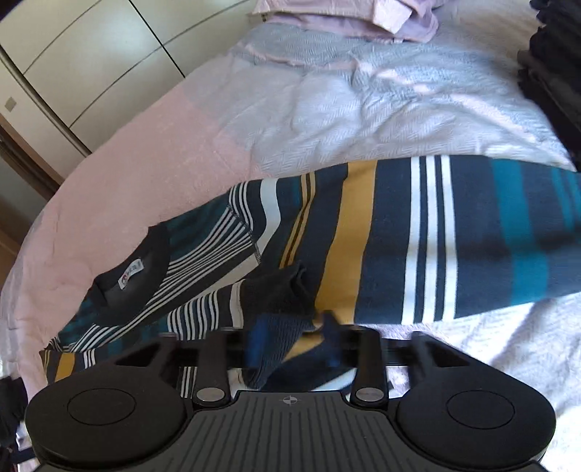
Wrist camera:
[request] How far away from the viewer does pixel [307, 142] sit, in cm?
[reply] ~34.0 cm
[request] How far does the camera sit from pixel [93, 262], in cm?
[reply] ~42.9 cm
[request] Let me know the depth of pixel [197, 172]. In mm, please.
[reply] ~416 mm
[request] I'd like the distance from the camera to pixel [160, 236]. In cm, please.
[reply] ~35.2 cm
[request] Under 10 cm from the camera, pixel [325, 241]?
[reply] no
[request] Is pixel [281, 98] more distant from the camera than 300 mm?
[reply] yes
